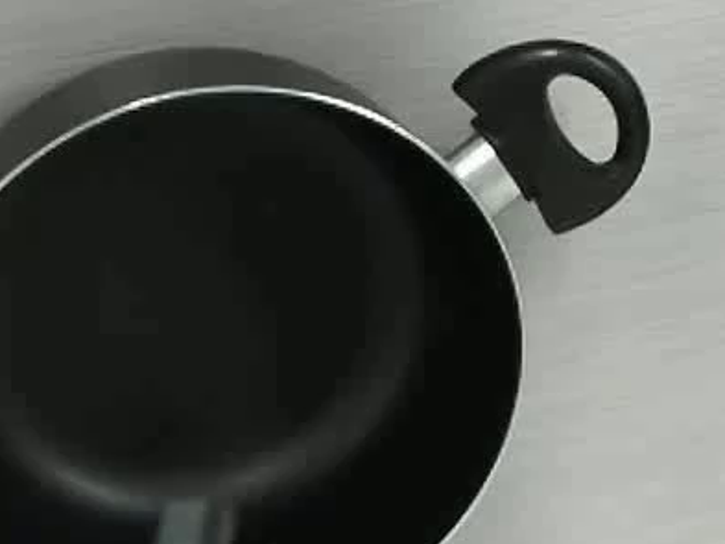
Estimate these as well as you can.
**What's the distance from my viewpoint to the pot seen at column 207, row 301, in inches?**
approximately 24 in

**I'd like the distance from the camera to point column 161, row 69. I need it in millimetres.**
approximately 522 mm

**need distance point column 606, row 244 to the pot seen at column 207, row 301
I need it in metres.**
approximately 0.19 m

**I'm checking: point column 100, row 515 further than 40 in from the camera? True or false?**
false

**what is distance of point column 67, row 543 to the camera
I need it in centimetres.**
approximately 58 cm

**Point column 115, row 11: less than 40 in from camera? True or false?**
true

